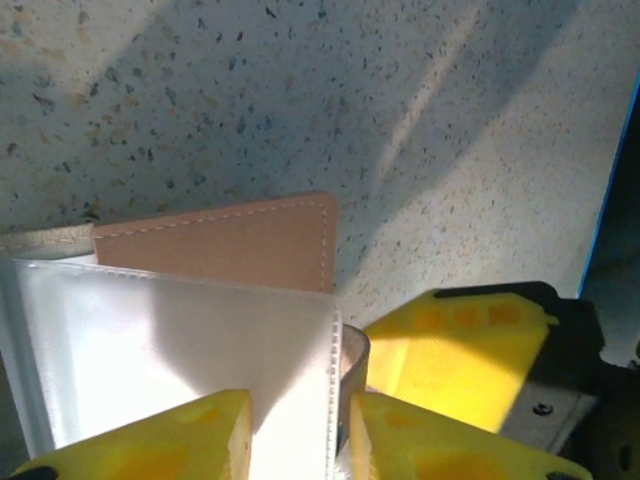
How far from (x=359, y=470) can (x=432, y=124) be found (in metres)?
0.160

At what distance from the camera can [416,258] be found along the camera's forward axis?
236mm

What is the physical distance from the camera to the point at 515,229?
33.3 centimetres

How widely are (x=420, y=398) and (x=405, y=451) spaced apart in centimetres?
10.6

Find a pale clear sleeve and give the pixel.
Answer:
[190, 336]

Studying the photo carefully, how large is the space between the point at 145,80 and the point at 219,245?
4.3 cm

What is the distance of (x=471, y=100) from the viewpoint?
0.768 ft

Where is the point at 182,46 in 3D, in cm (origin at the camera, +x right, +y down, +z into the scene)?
(-3.2, -4.4, 11.4)

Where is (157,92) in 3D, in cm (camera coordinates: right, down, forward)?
(-3.7, -3.4, 11.3)

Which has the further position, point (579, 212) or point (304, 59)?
point (579, 212)

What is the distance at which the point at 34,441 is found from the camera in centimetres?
10.0

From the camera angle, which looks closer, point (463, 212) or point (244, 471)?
point (244, 471)

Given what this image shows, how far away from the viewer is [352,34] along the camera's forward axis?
0.519 feet

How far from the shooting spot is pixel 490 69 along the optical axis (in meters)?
0.240

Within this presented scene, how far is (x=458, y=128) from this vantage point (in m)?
0.232

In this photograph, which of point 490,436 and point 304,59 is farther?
point 304,59

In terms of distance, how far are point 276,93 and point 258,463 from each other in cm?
9.5

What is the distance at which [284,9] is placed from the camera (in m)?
0.135
